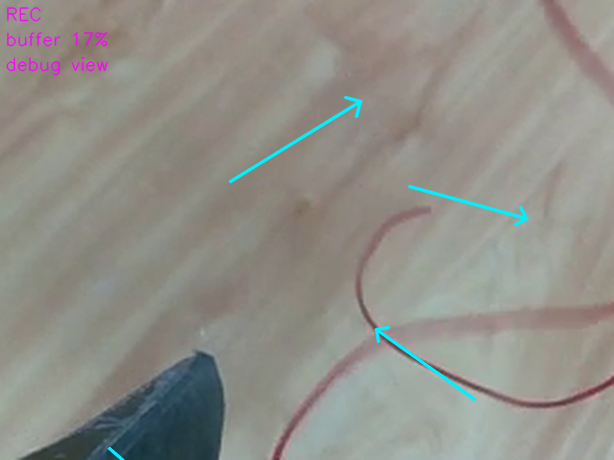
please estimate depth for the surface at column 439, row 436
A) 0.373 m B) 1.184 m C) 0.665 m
A
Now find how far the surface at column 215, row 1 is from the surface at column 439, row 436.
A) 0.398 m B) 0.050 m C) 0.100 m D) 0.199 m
D
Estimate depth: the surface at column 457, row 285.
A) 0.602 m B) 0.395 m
B
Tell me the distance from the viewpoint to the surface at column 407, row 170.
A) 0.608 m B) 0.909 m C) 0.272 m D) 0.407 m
D
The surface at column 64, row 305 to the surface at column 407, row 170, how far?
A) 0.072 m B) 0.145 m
B
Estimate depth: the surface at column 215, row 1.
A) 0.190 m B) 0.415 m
B
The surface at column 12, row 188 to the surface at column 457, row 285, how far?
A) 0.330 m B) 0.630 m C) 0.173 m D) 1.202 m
C
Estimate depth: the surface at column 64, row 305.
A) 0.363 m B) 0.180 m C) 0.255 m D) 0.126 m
A
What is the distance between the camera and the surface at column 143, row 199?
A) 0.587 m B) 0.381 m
B
